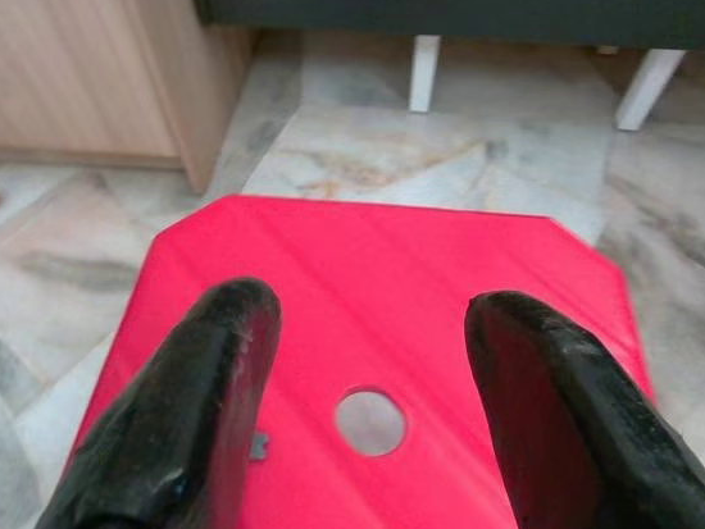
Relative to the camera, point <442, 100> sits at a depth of 103.4 centimetres.
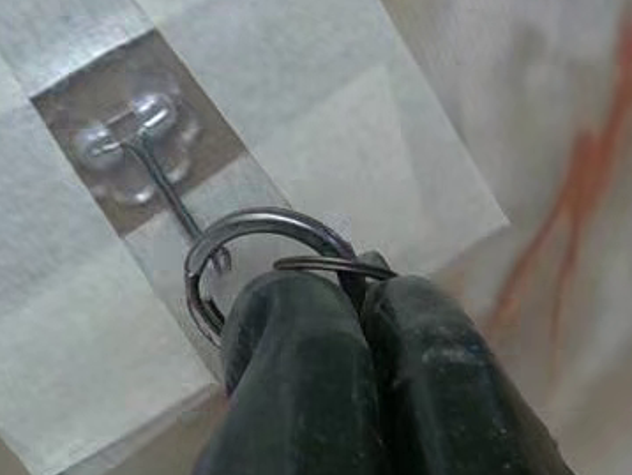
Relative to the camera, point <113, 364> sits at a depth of 11.6 centimetres.
